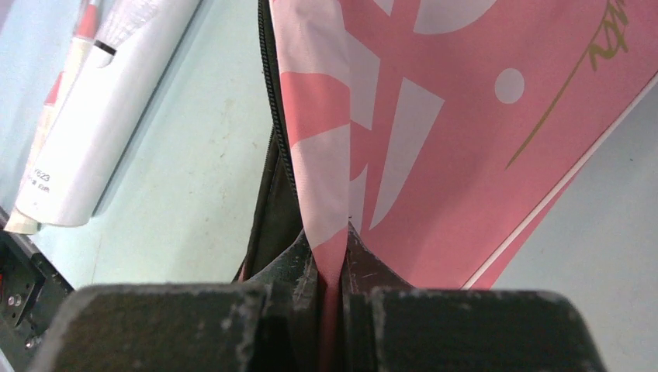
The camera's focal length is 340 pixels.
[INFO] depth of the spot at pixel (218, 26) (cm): 34.8
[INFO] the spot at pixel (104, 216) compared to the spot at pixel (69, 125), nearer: spot at pixel (69, 125)
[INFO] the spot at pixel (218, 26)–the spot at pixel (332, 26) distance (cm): 29.5
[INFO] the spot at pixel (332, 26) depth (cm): 10.5
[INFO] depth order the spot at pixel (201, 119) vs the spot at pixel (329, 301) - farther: spot at pixel (201, 119)
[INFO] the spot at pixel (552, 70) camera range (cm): 20.1
